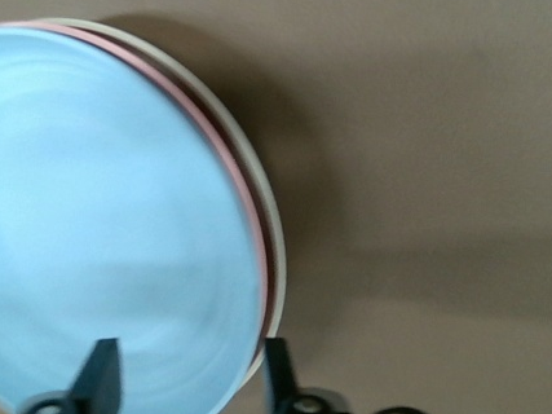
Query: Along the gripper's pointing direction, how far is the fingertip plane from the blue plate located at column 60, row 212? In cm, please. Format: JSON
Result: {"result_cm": 8.6}
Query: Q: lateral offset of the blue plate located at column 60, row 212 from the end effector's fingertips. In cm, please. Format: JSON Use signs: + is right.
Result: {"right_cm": -6.8}
